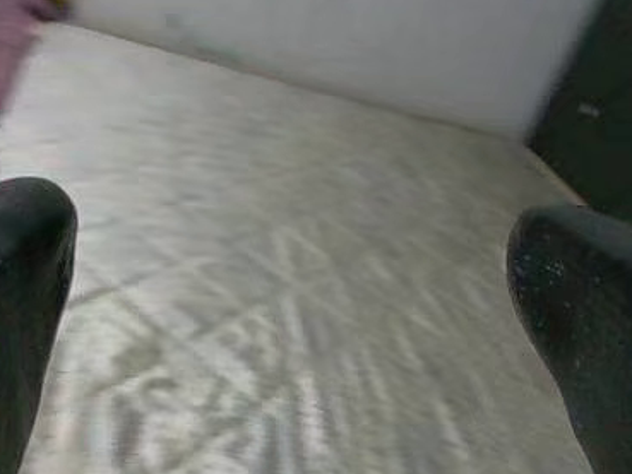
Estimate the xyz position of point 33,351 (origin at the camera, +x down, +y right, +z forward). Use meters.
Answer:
(0.014, -0.035, 0.086)

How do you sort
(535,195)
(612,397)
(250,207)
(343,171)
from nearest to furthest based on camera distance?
(612,397) → (250,207) → (343,171) → (535,195)

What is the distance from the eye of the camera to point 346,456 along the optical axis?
0.639 meters

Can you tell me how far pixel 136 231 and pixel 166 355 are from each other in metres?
0.198

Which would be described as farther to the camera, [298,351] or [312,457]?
[298,351]

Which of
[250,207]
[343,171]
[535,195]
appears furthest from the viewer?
[535,195]

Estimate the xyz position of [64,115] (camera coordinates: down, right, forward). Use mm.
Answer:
(-174, -364, 972)

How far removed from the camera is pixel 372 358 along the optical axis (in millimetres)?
770

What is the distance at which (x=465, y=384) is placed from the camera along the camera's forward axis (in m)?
0.795

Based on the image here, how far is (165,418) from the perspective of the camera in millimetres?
597

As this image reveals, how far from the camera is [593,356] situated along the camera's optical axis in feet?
0.280

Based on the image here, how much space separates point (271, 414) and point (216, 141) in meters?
0.550

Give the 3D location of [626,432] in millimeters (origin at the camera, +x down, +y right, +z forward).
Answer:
(21, 33, 79)

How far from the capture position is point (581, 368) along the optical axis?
88mm

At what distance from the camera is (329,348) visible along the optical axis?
0.760 metres

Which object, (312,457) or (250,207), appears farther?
(250,207)

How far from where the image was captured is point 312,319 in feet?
2.589

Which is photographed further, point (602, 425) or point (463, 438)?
point (463, 438)

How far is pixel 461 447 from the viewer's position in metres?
0.706

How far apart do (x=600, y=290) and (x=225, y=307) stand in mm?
681

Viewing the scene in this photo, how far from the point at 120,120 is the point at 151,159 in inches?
4.56

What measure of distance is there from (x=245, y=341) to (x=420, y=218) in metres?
0.483

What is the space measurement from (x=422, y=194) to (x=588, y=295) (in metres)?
1.122
